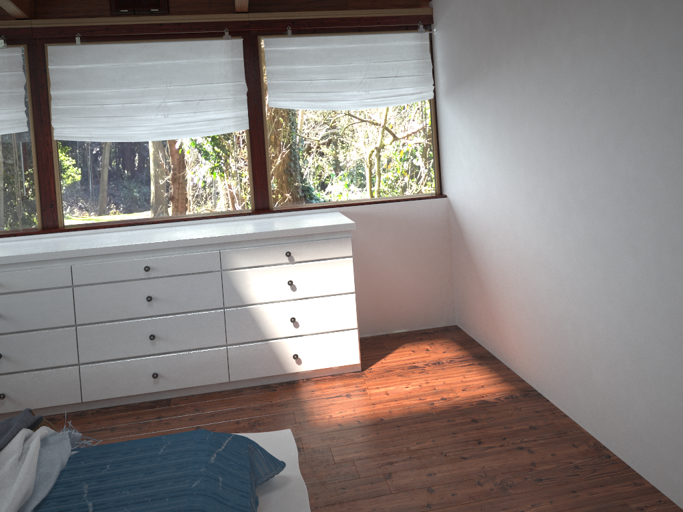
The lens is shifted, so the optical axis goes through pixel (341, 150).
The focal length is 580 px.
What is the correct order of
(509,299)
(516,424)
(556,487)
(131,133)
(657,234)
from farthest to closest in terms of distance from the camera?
(131,133) → (509,299) → (516,424) → (556,487) → (657,234)

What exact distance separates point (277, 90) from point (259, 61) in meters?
0.26

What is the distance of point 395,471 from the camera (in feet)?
7.81

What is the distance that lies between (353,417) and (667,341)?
1.50 meters

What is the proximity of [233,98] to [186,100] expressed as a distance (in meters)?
0.31

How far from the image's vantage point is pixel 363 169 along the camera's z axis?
4.12 metres

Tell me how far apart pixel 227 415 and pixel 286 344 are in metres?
0.50

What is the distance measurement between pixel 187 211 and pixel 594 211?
257cm

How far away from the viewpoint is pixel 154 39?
12.6ft

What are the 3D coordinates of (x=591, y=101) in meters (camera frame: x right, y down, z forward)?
(1.02, -0.20, 2.38)

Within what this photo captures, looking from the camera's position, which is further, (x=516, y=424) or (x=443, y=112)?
(x=443, y=112)

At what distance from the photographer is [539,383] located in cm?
299

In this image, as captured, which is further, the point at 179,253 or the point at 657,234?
the point at 179,253

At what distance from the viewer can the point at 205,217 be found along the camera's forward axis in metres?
3.82

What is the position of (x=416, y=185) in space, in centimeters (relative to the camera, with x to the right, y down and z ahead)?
(54, 25, 419)

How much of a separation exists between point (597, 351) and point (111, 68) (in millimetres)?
3172

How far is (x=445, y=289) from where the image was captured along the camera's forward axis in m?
4.10

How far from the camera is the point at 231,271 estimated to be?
3252mm

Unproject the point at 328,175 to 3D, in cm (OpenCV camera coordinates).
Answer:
(-9, 17, 407)

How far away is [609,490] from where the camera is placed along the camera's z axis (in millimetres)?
2166

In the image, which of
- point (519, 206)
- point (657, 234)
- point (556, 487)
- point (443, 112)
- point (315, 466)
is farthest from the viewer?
point (443, 112)

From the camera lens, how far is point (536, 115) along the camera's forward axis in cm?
282

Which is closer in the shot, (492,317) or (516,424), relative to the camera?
(516,424)
